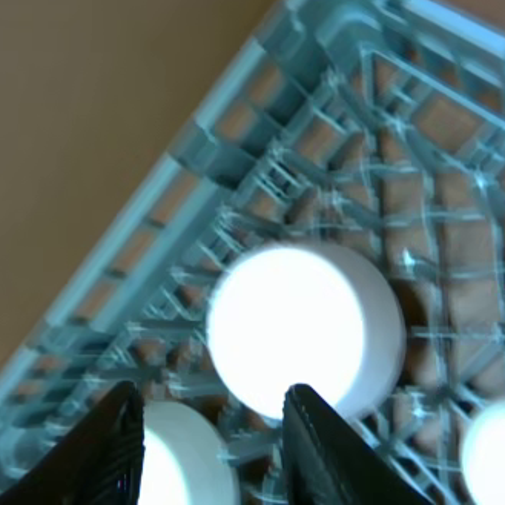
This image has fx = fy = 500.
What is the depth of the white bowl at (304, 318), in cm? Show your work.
True size ≈ 11.7 cm
Edge pixels: (207, 332), (404, 328)
Apparent size = √((404 - 207)² + (332 - 328)²) = 197 px
Distance from the camera = focal length · true size / apparent size = 500 · 11.7 / 197 = 29.7 cm
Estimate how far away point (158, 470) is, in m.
0.31
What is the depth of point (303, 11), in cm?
32.0
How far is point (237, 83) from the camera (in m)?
0.33
